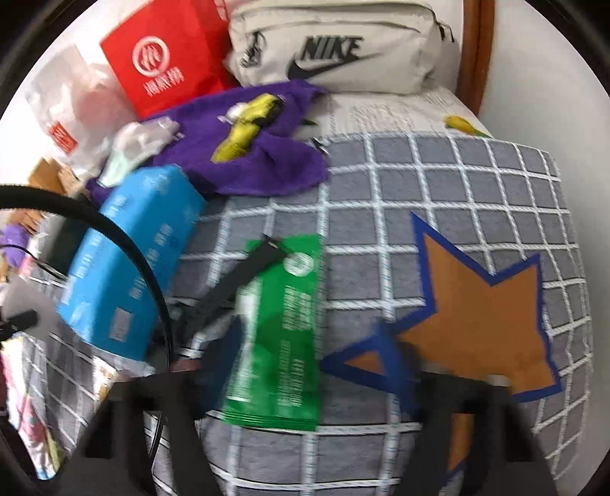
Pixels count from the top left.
Please tell me the depth of the spot at pixel [181, 137] as seen from the camera.
[1] 284mm [2] 177mm
=> 1
How distant is the spot at pixel [181, 137] from the spot at pixel [195, 281]?
[1] 128mm [2] 258mm
=> 2
Tell me the distance from the camera to the spot at pixel [284, 166].
[1] 110mm [2] 67mm [3] 181mm
=> 3
How much distance separates the camera from the spot at pixel [192, 284]?
[1] 166mm [2] 83mm
=> 1
How far are the spot at pixel [180, 264] and the spot at pixel [231, 253] from each other?
[1] 36mm [2] 50mm
=> 2
Estimate the distance between the camera and the spot at pixel [195, 281].
[1] 76mm [2] 166mm [3] 112mm [4] 246mm
=> 2
